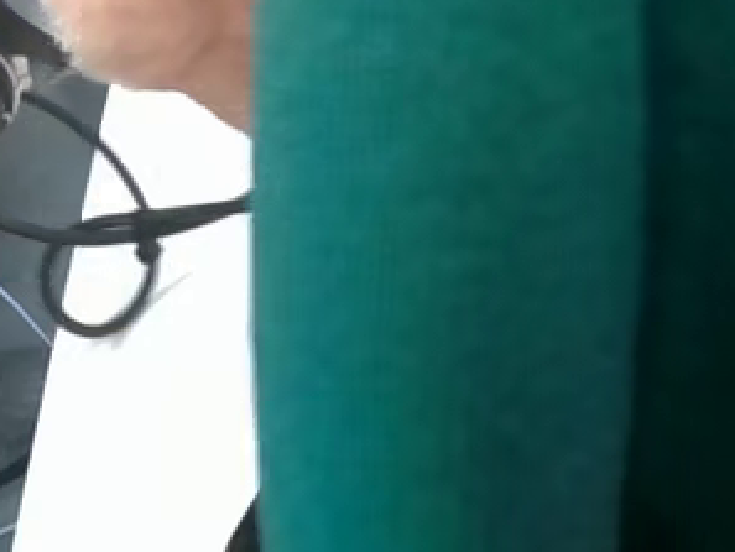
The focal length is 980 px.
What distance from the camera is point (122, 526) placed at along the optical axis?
12.57 inches

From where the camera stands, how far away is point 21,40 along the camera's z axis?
28.8 centimetres

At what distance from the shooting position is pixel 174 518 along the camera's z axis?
1.044 feet

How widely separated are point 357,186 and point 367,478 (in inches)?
0.62

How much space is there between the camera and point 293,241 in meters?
0.054

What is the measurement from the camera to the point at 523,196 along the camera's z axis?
51 mm

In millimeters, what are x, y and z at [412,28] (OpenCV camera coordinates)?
(2, -13, 51)

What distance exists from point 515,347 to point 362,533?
0.013 metres

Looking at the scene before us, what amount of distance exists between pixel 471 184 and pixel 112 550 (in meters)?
0.291

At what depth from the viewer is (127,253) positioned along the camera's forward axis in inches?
16.99

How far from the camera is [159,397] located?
359mm

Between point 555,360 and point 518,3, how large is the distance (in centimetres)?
1.9

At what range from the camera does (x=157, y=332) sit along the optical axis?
387 mm

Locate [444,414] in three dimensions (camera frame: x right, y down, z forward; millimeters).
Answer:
(4, 7, 51)

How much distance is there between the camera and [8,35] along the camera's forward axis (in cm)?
28.6

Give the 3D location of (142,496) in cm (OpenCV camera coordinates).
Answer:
(-7.5, 7.4, 32.6)
